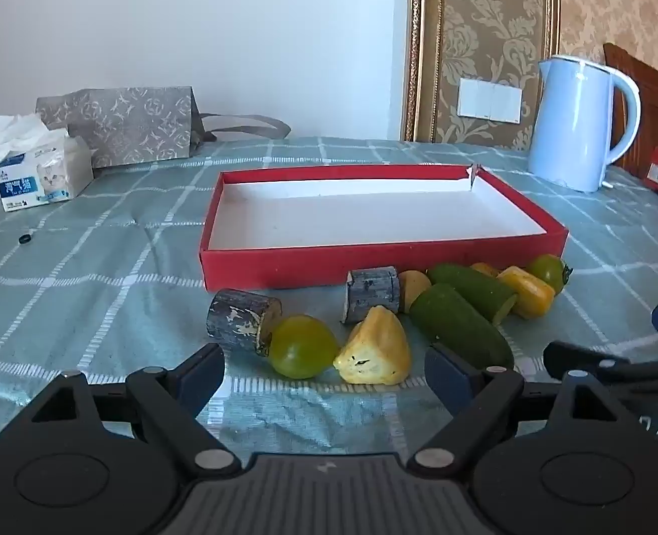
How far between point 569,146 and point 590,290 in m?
0.378

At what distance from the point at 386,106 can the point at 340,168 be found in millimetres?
508

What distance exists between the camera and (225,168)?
51.6 centimetres

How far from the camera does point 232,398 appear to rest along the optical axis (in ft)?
0.598

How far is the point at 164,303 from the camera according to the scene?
0.247 m

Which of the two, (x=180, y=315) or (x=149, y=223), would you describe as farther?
(x=149, y=223)

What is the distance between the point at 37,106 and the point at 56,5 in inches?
17.45

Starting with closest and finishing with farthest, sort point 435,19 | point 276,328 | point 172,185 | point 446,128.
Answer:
point 276,328, point 172,185, point 435,19, point 446,128

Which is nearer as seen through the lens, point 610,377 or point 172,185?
point 610,377

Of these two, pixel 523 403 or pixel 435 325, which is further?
pixel 435 325

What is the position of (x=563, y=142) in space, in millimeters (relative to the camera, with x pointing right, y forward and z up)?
(406, 530, 212)

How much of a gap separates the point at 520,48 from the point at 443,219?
2.166 ft

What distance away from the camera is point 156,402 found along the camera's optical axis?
0.254 ft

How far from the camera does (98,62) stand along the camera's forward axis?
681mm

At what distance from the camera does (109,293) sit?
0.834 ft

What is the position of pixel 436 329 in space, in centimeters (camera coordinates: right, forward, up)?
(6.2, 21.0, -3.6)

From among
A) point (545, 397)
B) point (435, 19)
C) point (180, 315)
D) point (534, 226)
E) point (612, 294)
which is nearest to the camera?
point (545, 397)

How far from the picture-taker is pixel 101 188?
0.455 metres

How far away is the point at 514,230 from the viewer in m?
0.369

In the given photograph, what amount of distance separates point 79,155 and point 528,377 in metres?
0.578

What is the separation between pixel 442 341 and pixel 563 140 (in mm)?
536

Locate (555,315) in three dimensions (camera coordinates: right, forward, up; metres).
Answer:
(0.175, 0.251, -0.038)

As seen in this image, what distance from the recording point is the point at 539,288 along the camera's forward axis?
222mm
